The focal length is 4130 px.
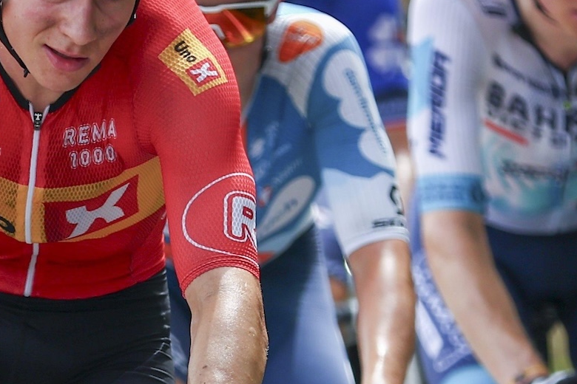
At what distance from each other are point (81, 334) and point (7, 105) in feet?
1.95

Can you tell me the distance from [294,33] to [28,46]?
235 centimetres

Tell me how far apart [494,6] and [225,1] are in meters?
1.14

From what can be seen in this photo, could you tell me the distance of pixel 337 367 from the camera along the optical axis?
1121 cm

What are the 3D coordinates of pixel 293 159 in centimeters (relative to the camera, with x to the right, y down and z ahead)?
(1, -9, 1122)

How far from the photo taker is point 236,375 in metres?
8.25

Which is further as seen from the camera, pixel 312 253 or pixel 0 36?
pixel 312 253

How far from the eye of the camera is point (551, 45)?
11570 mm

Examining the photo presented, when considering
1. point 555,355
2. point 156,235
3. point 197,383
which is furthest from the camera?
point 555,355

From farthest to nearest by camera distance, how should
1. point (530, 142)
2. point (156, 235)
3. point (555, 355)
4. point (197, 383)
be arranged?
point (555, 355) > point (530, 142) > point (156, 235) > point (197, 383)

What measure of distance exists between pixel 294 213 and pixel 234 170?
9.13 ft

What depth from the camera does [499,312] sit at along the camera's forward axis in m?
10.9

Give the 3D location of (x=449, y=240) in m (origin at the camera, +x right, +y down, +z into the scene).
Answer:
(0.44, 0.13, 11.19)

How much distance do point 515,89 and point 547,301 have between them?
30.3 inches

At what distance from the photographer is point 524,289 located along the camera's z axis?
12.1 m

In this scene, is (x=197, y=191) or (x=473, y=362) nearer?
(x=197, y=191)

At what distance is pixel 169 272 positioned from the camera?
11.6 meters

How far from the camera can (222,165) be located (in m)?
8.65

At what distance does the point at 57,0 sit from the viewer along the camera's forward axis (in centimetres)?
867

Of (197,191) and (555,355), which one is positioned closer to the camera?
(197,191)

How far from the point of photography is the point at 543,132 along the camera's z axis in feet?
38.3

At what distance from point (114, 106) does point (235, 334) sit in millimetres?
907

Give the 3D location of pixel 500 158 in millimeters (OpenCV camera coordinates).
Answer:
(609, -97, 11899)
